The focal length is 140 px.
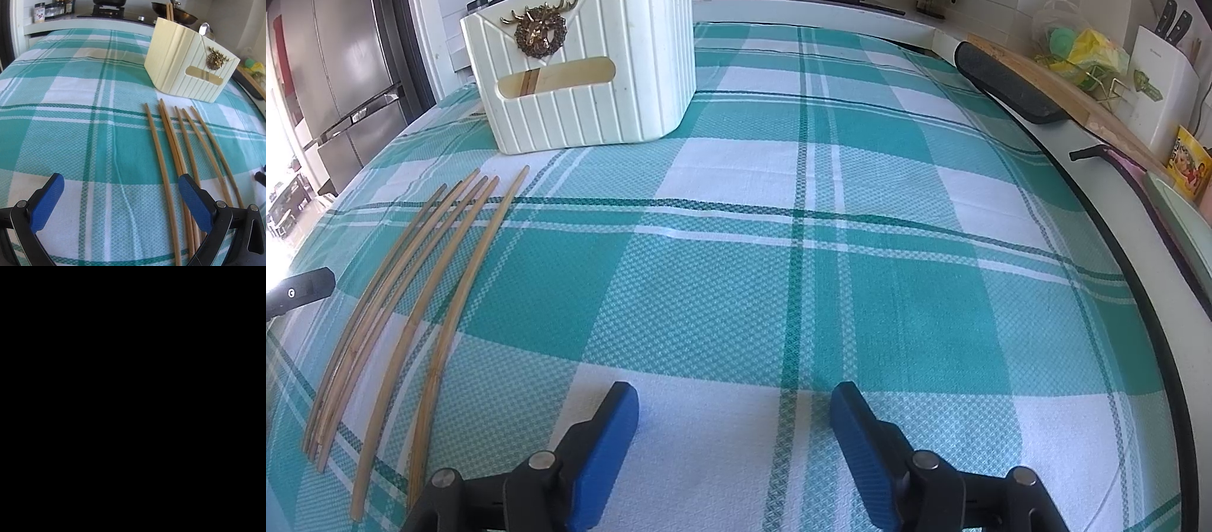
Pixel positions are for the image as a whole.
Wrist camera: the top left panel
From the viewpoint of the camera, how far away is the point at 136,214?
0.11 metres

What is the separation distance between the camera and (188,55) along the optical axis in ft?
0.57

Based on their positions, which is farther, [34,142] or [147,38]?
[147,38]

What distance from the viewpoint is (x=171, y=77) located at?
209 mm

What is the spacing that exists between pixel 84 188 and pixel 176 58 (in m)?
0.21

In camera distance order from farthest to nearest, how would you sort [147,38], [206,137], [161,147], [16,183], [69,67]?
[147,38]
[69,67]
[206,137]
[161,147]
[16,183]

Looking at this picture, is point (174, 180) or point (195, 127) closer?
point (174, 180)

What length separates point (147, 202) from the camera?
0.12m

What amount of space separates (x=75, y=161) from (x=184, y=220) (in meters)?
0.13

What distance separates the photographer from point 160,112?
0.20 metres

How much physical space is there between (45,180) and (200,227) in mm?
135

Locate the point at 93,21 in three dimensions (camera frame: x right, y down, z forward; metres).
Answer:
(-0.156, -0.481, 0.428)

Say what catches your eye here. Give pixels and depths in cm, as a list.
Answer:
- cream ribbed utensil holder (188, 68): 19.5 cm

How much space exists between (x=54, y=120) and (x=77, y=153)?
5.5cm

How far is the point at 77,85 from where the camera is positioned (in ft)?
0.65

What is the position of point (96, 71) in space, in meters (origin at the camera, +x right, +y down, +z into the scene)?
(-0.067, -0.114, 0.232)

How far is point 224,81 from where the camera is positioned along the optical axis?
218 mm

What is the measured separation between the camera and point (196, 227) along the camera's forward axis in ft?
0.35
